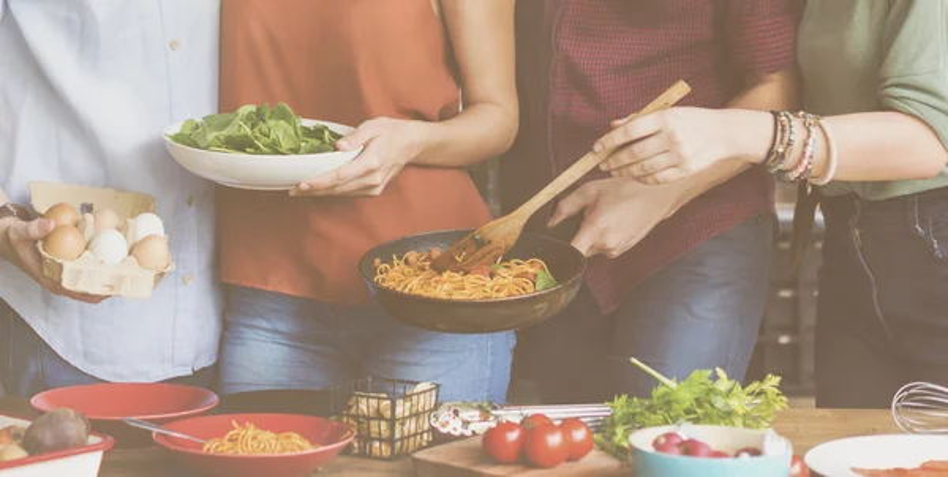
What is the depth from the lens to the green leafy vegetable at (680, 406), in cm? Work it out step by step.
Opposite edges: (596, 434), (785, 395)
Real size across the line of sight ≈ 23.0 cm
Apparent size = √((785 - 596)² + (434 - 395)²) = 193 px
Focal length ≈ 2040 px
Distance = focal length × real size / apparent size = 2040 × 23.0 / 193 = 243.1 cm
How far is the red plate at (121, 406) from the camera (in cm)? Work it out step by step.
Opposite edges: (29, 403), (218, 403)
Real size across the line of sight ≈ 23.4 cm
Apparent size = 218 - 29 = 189 px
Distance = focal length × real size / apparent size = 2040 × 23.4 / 189 = 252.6 cm
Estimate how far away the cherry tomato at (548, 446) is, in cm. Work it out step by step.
Opposite edges: (523, 446), (568, 446)
Real size across the line of sight ≈ 5.3 cm
Apparent size = 568 - 523 = 45 px
Distance = focal length × real size / apparent size = 2040 × 5.3 / 45 = 240.3 cm
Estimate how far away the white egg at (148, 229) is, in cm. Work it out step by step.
Opposite edges: (130, 228), (164, 228)
Real size across the line of sight ≈ 4.3 cm
Apparent size = 164 - 130 = 34 px
Distance = focal length × real size / apparent size = 2040 × 4.3 / 34 = 258.0 cm
